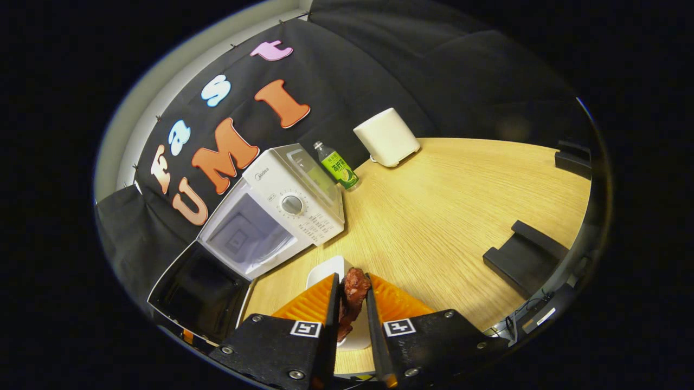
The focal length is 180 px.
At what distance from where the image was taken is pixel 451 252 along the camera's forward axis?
161 mm

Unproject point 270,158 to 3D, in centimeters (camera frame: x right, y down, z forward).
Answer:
(-13.8, -8.2, 27.5)

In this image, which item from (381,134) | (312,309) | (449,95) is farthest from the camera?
(449,95)

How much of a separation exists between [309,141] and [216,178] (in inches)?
20.97

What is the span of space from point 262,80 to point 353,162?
25.76 inches

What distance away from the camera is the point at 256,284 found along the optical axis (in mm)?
405

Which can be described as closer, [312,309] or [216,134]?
[312,309]

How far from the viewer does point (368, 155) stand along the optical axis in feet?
2.44

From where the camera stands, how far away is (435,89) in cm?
51.5

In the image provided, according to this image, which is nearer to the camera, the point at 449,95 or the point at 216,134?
the point at 449,95

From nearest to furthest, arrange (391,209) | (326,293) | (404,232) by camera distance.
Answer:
(326,293), (404,232), (391,209)

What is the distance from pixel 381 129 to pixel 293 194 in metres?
0.28

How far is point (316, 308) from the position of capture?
3.17 inches

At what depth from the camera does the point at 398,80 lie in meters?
0.60

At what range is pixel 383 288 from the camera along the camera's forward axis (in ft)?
0.34

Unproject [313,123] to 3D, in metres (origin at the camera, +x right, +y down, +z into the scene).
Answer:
(-0.154, -0.372, 0.668)

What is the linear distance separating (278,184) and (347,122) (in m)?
0.54

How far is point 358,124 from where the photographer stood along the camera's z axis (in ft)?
2.27

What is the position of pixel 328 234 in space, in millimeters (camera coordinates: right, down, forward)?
(-40, 81, 339)

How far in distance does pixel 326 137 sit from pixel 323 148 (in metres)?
0.22

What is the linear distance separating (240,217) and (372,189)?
0.48 metres

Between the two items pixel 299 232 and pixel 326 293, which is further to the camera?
pixel 299 232

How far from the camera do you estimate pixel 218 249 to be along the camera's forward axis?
369mm
